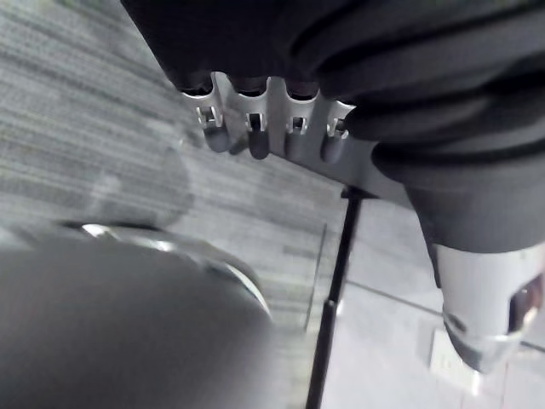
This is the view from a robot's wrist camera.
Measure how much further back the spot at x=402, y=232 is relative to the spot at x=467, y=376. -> approximately 15.1 centimeters
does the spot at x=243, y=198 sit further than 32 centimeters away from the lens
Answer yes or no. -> yes
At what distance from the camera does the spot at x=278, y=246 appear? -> approximately 72.0 centimeters
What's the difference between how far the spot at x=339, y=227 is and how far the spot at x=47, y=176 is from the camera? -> approximately 35.7 centimeters
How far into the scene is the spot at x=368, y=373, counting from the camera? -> approximately 68.5 centimeters
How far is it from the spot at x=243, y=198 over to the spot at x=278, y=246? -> approximately 16.7 centimeters
